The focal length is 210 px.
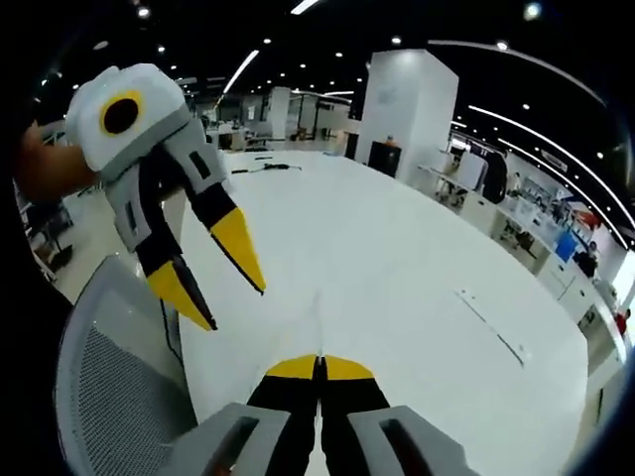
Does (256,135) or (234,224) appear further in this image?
(256,135)

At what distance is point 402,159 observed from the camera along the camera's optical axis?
2.374 metres

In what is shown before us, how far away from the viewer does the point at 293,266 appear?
44.4cm

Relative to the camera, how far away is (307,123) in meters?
5.320

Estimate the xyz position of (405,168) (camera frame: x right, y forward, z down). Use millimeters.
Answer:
(1125, 2389, -1118)

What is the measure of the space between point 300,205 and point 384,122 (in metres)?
2.576

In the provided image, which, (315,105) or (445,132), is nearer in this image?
(445,132)

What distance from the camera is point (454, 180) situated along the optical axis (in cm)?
203.4

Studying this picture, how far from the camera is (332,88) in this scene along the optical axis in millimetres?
4898

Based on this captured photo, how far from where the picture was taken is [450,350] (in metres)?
0.304

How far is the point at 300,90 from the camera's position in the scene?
16.248ft

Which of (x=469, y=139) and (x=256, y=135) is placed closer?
(x=469, y=139)

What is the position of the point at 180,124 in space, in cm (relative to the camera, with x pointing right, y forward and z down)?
(-9.3, 9.8, -8.8)

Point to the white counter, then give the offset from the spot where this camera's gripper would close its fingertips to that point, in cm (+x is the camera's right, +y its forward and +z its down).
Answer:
(397, 268), offset (18.1, 35.7, -2.2)

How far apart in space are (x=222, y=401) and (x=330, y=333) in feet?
0.650

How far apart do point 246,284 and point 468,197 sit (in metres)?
2.594

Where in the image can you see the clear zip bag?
(318,317)

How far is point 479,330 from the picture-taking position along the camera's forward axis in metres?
0.341

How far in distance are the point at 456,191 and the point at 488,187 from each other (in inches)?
29.49
